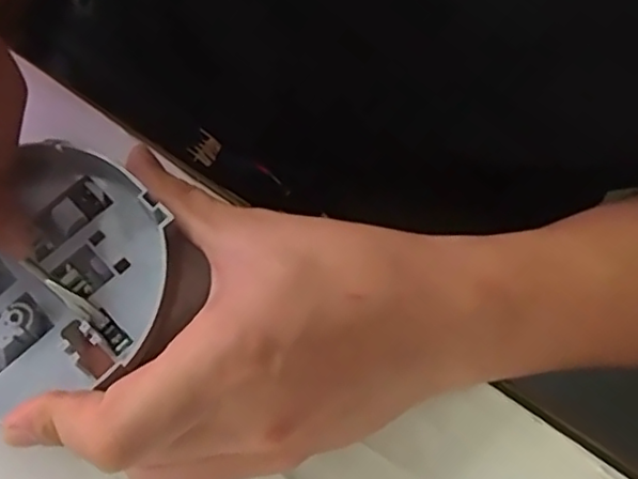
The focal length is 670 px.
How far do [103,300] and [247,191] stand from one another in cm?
19.3

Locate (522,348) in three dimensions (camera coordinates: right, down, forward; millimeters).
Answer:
(69, 38, 257)

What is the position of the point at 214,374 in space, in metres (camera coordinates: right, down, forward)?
(-0.030, 0.038, 0.189)

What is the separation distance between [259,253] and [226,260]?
0.01 metres

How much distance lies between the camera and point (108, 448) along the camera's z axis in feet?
0.58

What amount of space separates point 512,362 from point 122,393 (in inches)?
5.63

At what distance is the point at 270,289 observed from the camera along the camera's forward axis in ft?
0.68

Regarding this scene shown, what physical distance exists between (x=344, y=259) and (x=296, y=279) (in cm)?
2.0

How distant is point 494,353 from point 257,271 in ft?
0.30

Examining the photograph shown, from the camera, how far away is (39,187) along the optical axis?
24.8cm

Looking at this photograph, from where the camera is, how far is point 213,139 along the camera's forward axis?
0.41 metres

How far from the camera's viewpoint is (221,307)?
7.97 inches

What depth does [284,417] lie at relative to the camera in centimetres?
20.3

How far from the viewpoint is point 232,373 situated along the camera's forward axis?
19.0 cm

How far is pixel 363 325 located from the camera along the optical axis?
8.50 inches

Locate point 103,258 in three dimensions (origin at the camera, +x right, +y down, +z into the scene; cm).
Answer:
(-8.0, 0.7, 23.8)

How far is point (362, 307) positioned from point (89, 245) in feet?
0.34

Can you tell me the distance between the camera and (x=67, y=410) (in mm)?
185
